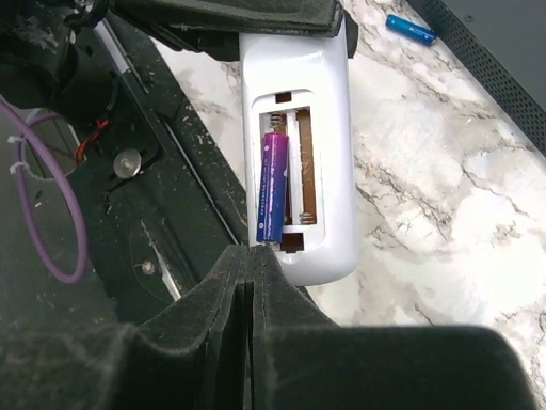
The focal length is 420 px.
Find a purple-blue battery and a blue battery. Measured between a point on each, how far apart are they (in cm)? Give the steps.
Purple-blue battery: pixel (273, 186), depth ~ 15.8 cm
Blue battery: pixel (411, 29), depth ~ 33.5 cm
Offset in the image plane ~ 17.4 cm
Depth offset = 33.5 - 15.8 = 17.7 cm
Total distance = sqrt(offset in the image plane**2 + depth offset**2) = sqrt(17.4**2 + 17.7**2) = 24.8 cm
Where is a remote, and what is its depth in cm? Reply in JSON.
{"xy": [319, 71], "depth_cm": 15.7}
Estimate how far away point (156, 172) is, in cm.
39.0
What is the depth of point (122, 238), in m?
0.38
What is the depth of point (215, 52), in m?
0.20
